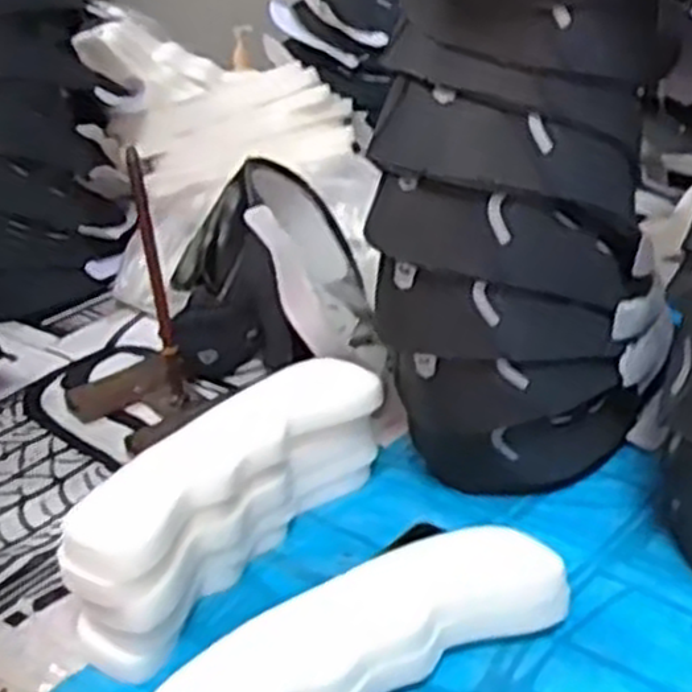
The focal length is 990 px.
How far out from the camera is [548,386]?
2.237 ft

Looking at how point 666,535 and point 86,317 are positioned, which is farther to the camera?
point 86,317

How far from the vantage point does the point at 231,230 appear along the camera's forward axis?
0.894 metres

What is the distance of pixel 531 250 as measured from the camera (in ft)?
2.078

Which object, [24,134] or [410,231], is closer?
[410,231]

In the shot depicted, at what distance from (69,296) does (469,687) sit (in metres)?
0.800

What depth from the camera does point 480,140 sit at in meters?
0.606

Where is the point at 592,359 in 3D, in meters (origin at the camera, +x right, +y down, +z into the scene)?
(0.170, 0.010, 0.700)

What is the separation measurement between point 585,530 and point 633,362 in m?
0.127

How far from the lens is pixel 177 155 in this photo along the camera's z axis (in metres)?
1.244

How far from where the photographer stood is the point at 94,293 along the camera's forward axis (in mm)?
1216

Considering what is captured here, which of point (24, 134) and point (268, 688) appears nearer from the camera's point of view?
point (268, 688)

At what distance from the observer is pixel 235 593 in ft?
2.198

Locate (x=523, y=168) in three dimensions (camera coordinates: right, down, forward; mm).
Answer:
(106, -106, 607)

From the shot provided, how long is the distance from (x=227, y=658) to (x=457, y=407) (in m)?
0.239

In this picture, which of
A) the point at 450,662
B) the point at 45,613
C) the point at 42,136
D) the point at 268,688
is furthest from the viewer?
the point at 42,136

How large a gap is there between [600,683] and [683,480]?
0.156 m

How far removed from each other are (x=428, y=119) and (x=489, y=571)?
27.5 cm

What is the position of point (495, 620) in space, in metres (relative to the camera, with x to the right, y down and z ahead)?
(0.089, 0.163, 0.591)

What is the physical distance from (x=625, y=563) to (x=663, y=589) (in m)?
0.032

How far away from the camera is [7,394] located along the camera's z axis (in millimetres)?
1003

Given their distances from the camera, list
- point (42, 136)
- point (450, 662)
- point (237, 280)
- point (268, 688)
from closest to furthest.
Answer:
1. point (268, 688)
2. point (450, 662)
3. point (237, 280)
4. point (42, 136)

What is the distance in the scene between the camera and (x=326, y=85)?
1.239 m
